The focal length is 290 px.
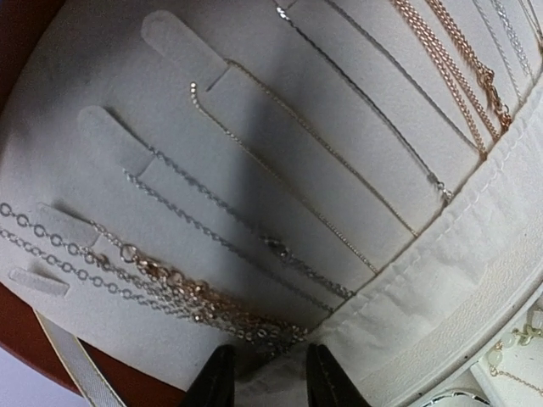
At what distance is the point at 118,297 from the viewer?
0.238 feet

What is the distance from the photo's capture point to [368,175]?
73 mm

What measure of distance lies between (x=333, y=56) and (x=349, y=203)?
3.8cm

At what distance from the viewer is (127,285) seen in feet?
0.236

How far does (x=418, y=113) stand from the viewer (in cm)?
6.9

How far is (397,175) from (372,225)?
0.052 ft

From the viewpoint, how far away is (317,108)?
0.214 feet

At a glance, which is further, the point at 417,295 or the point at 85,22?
the point at 417,295

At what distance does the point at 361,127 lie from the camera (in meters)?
0.068

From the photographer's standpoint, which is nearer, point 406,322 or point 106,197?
point 106,197

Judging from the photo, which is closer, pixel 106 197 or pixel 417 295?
pixel 106 197

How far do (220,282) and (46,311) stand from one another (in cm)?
5.9

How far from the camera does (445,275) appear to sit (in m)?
0.087

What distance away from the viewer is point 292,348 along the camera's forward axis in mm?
89

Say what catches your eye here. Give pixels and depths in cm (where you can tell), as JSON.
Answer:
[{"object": "gold chain", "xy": [181, 290]}, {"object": "cream pocket", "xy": [450, 271], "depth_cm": 8.6}]

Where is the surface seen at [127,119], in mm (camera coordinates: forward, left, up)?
(58, 30, 19)

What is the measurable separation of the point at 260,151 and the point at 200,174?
0.015m

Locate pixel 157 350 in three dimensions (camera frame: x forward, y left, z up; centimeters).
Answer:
(8.1, 3.4, -4.7)
